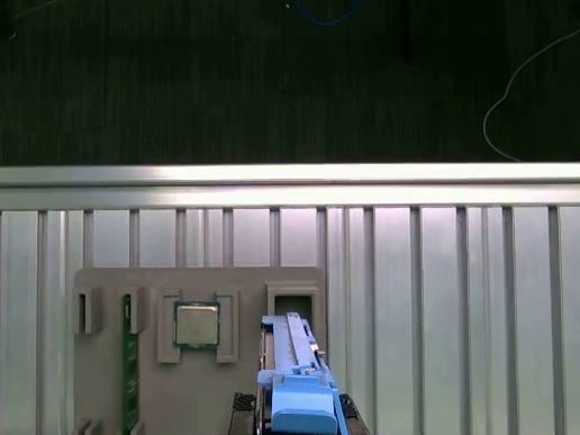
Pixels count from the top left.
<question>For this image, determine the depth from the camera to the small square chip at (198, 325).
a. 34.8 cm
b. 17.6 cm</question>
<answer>a</answer>
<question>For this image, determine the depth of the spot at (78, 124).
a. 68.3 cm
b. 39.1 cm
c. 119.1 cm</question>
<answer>c</answer>
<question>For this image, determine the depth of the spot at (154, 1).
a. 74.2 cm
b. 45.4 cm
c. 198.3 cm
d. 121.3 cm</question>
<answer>d</answer>
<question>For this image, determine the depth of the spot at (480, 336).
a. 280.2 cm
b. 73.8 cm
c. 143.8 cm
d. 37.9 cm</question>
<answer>d</answer>
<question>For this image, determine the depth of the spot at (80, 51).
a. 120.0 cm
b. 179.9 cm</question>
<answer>a</answer>
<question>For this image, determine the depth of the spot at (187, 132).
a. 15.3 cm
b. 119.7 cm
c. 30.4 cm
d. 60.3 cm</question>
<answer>b</answer>
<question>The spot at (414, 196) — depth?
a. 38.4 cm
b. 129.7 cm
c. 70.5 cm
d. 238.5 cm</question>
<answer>a</answer>
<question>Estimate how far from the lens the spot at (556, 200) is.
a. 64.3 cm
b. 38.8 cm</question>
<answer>b</answer>
